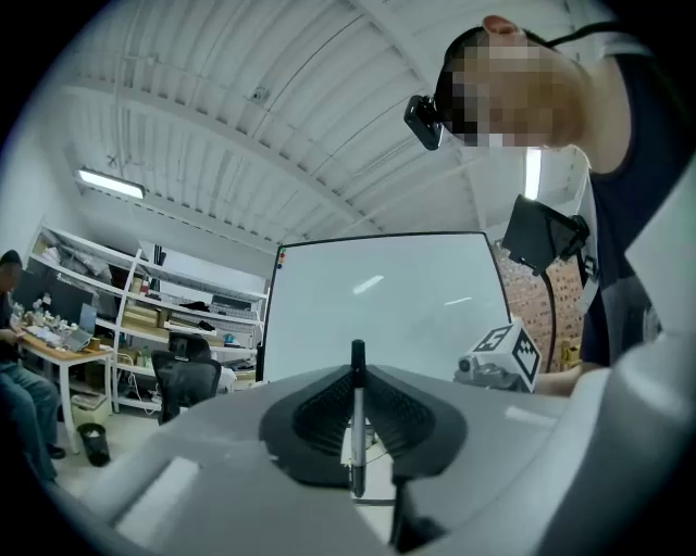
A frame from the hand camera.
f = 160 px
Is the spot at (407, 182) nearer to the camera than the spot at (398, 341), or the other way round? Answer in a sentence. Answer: Between the spot at (398, 341) and the spot at (407, 182), the one more in the foreground is the spot at (398, 341).
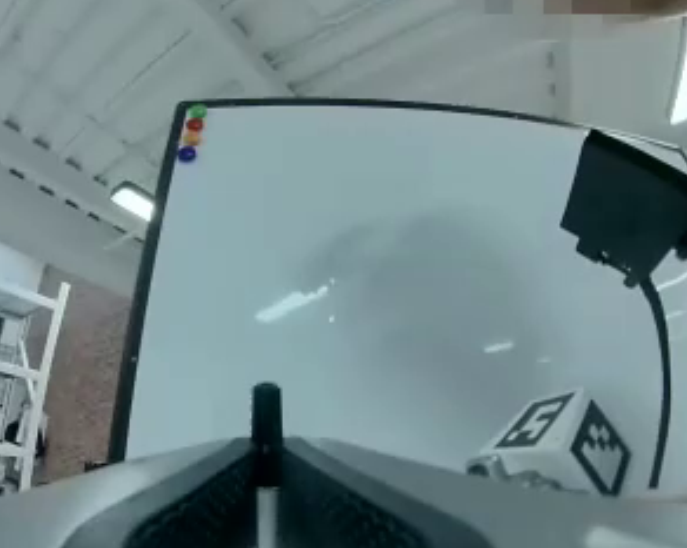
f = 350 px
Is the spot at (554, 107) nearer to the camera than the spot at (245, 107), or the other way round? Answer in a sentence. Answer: Between the spot at (245, 107) and the spot at (554, 107), the one more in the foreground is the spot at (245, 107).
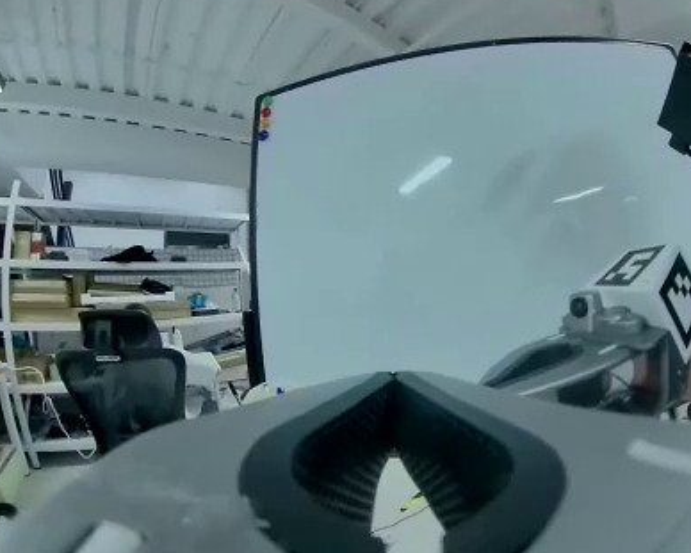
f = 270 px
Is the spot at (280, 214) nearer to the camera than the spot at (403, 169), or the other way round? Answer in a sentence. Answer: Between the spot at (403, 169) and the spot at (280, 214), the one more in the foreground is the spot at (403, 169).
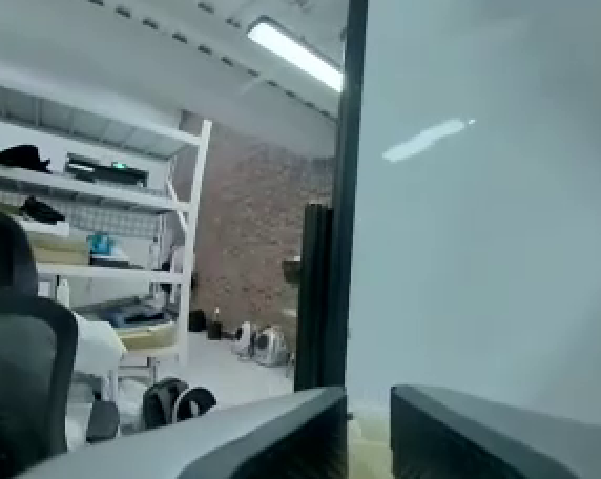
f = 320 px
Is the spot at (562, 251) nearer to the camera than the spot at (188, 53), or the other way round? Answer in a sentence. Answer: Between the spot at (188, 53) and the spot at (562, 251), the one more in the foreground is the spot at (562, 251).
